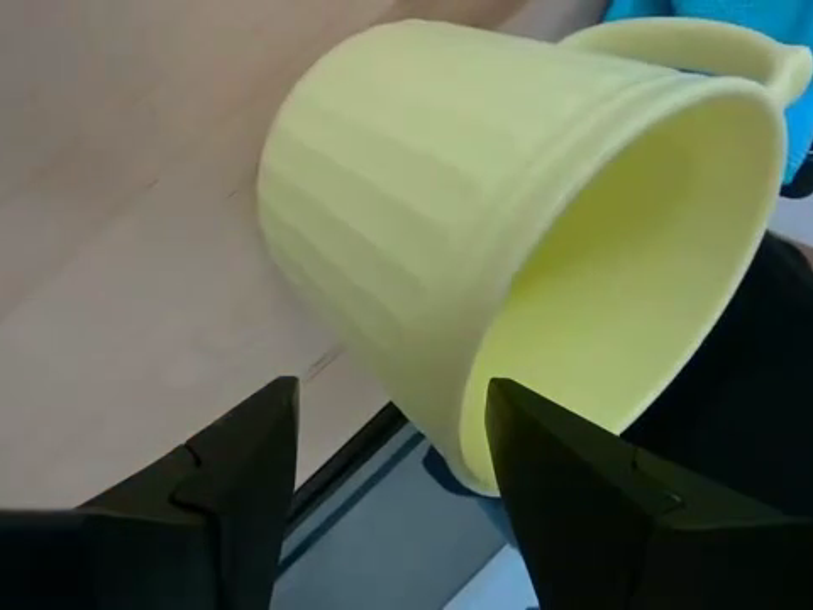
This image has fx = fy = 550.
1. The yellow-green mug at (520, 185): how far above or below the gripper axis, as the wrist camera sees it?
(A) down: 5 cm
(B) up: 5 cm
(B) up: 5 cm
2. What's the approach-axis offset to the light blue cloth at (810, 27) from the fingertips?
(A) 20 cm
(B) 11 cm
(B) 11 cm
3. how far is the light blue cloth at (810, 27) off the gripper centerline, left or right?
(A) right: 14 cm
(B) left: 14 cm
(A) right: 14 cm
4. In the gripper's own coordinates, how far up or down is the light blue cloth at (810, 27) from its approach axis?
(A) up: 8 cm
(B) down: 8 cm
(A) up: 8 cm
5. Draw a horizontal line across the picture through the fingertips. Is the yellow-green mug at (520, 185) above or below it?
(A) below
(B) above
(B) above
